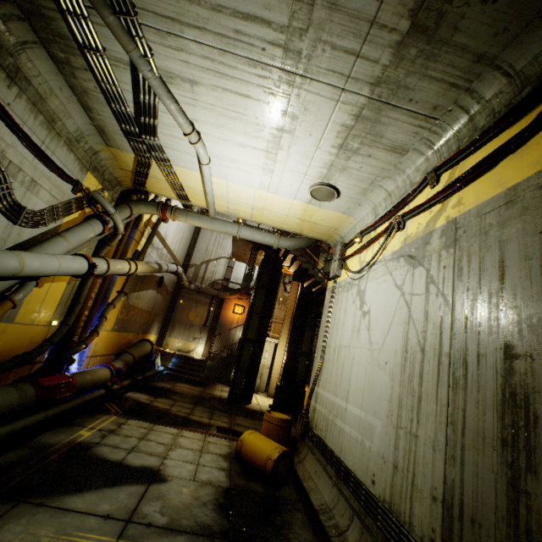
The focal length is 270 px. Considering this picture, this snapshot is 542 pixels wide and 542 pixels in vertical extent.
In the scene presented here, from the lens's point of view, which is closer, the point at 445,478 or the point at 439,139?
the point at 445,478

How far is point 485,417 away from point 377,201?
17.6 feet

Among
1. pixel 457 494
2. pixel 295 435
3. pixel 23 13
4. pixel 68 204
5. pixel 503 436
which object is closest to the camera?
pixel 503 436

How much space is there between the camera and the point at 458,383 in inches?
134

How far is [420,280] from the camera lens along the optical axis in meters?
4.69

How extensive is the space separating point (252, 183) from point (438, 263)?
5301 mm

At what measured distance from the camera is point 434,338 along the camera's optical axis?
4.02 meters

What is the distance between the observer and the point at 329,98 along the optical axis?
15.7 feet

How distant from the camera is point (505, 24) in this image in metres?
3.32

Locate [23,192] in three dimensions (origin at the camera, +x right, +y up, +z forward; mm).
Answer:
(-5463, 1728, 5977)

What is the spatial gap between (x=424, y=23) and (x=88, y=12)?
199 inches

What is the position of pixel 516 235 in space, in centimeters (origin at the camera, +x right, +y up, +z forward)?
(286, 41, 316)

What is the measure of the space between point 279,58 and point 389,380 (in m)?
5.70

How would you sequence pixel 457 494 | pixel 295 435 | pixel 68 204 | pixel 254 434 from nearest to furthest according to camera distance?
pixel 457 494 → pixel 254 434 → pixel 68 204 → pixel 295 435

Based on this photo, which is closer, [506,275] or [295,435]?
[506,275]

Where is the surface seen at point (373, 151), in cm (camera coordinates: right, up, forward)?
(214, 251, 568)

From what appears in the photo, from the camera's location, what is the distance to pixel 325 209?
27.0 ft

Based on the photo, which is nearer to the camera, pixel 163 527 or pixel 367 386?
pixel 163 527

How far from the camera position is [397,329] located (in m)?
4.97

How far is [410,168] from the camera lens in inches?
227

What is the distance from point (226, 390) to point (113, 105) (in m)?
14.5

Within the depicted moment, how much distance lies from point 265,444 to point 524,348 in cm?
542

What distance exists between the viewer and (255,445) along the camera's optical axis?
246 inches
